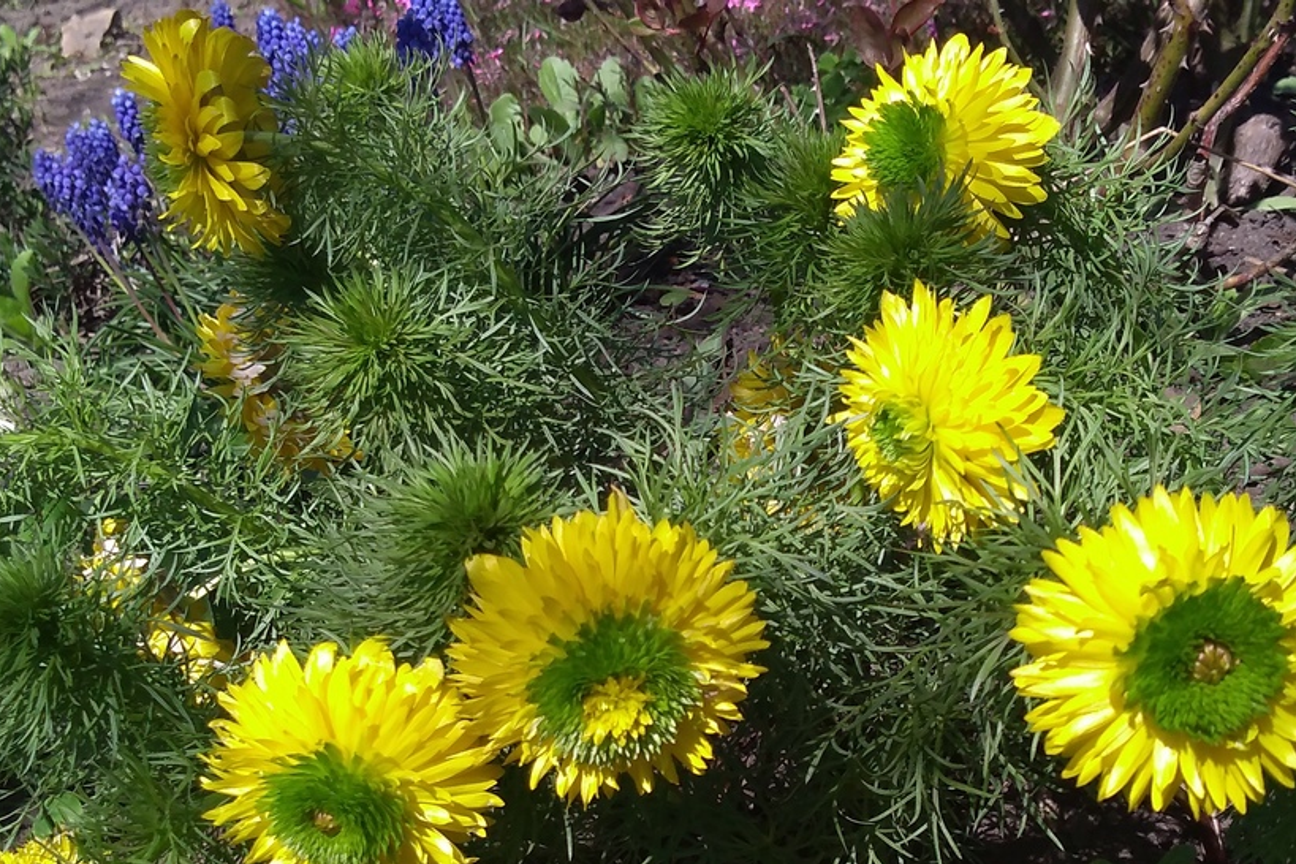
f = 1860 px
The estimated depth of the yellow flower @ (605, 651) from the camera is 31.4cm.
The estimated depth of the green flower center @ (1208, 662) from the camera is 29.7cm.
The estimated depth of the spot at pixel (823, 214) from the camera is 40.5cm.
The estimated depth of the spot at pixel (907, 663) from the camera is 35.9cm.
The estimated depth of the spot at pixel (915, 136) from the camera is 37.8cm.
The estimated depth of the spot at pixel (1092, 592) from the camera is 30.1cm.
